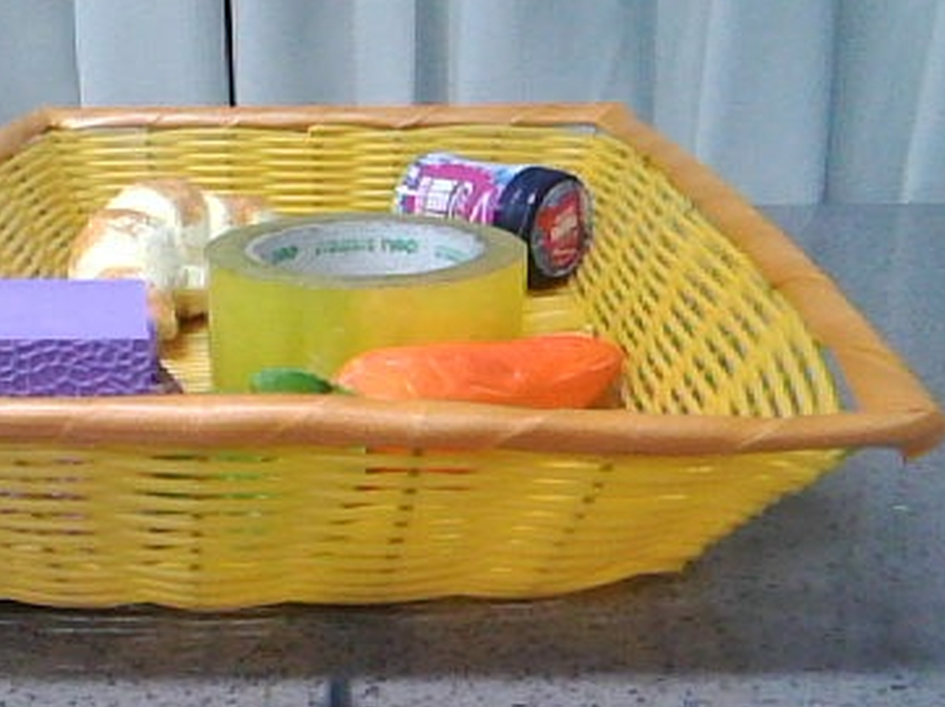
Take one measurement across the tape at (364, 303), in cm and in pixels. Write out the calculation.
Real span ~ 10.5 cm
Edges: (208, 312), (525, 265)
Span in pixels = sqrt((525 - 208)**2 + (312 - 265)**2) = 320 px
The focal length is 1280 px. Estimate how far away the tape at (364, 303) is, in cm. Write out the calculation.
Distance from the camera = focal length * real span / span in pixels = 1280 * 10.5 / 320 = 42.0 cm
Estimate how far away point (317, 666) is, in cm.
30.6
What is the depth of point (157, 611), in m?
0.33
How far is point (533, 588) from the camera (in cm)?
31.8
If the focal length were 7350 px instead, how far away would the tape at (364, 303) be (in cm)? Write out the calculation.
Distance from the camera = focal length * real span / span in pixels = 7350 * 10.5 / 320 = 241.2 cm
